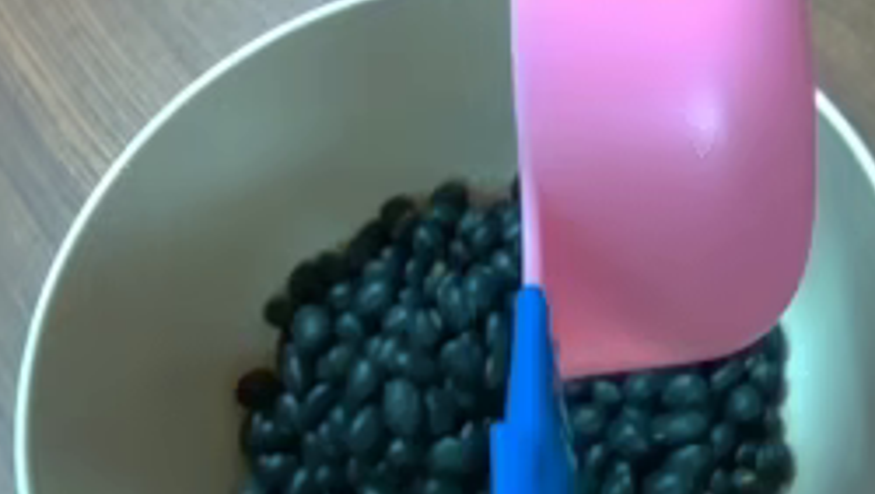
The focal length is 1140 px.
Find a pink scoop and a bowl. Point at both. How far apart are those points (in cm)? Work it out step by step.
Pink scoop: at (663, 61), depth ~ 11.9 cm
Bowl: at (351, 113), depth ~ 26.1 cm
Difference in the image plane ~ 6.1 cm
Depth difference = 26.1 - 11.9 = 14.2 cm
Straight-line distance = sqrt(difference in the image plane**2 + depth difference**2) = sqrt(6.1**2 + 14.2**2) = 15.5 cm
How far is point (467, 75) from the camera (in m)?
0.260
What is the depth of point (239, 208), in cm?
25.7
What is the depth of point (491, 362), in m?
0.244
